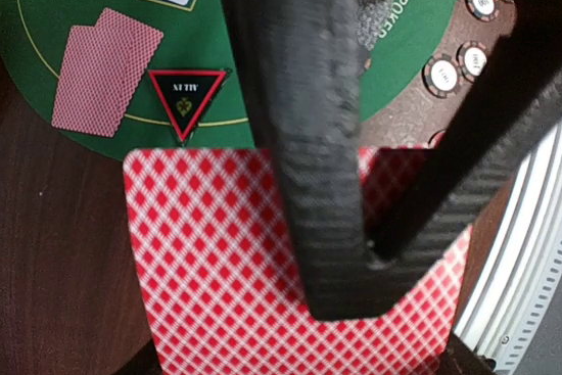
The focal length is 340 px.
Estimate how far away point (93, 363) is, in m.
0.249
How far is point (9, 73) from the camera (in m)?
0.229
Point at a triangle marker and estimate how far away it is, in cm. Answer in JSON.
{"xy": [188, 91], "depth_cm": 24.3}
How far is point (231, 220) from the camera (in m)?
0.055
